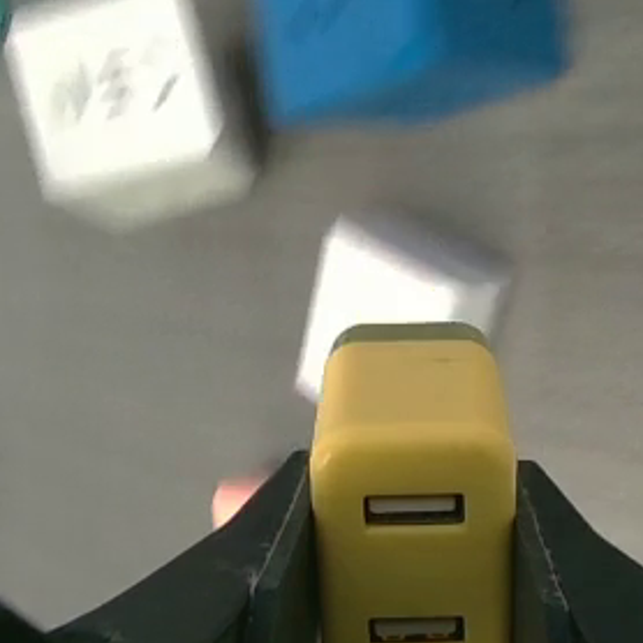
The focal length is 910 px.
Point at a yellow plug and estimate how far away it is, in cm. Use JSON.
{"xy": [412, 445], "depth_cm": 11.3}
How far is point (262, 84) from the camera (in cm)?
33.8
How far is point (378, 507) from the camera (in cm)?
11.6
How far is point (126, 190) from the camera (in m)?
0.306
